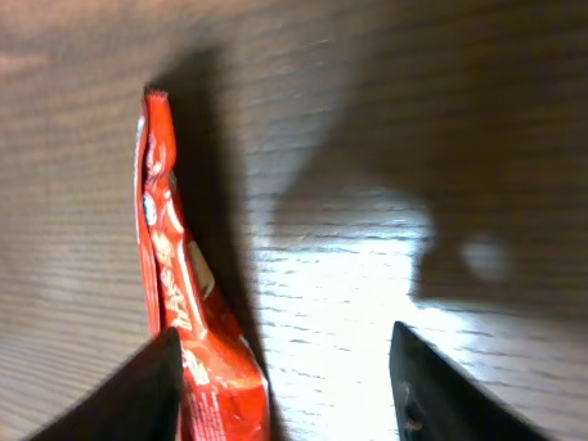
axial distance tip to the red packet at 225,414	20 mm.
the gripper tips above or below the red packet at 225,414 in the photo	Above.
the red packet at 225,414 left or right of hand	Left.
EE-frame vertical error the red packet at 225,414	43 mm down.
